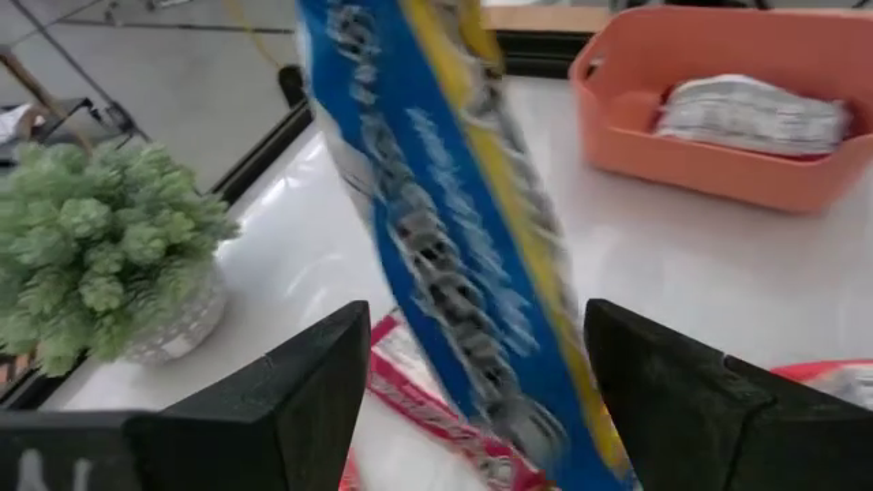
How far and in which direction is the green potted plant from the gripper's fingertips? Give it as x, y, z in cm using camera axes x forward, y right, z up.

(14.0, -19.6, 2.9)

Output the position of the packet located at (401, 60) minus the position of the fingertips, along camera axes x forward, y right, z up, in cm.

(-3.6, -1.7, 5.1)

